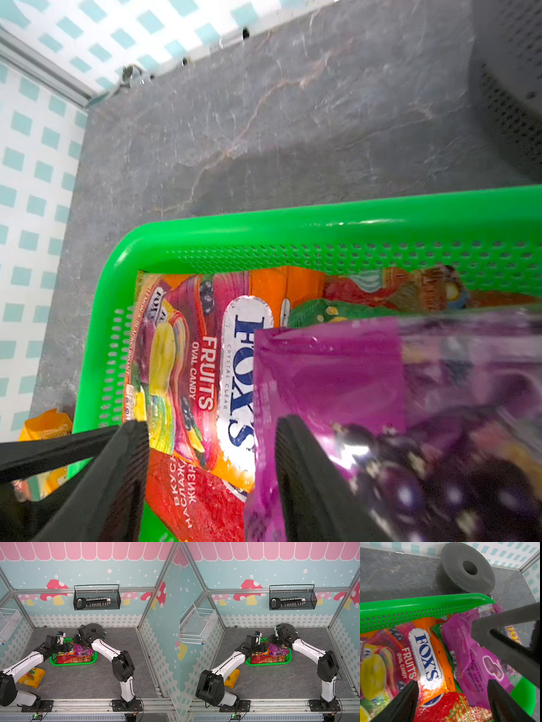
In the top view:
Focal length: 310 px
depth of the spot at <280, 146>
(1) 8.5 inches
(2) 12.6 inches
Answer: (2)
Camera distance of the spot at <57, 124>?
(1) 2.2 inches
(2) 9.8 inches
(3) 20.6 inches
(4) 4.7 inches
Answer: (3)
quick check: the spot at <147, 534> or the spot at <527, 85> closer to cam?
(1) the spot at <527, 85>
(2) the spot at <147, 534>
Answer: (1)
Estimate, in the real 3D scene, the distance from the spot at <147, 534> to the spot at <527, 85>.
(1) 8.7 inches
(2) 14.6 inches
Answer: (2)
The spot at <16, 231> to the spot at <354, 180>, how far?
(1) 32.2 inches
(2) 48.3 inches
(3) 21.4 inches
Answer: (3)
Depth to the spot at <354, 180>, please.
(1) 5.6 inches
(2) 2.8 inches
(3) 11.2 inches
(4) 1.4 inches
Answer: (3)
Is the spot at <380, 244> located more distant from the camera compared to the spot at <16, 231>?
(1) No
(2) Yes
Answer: (1)
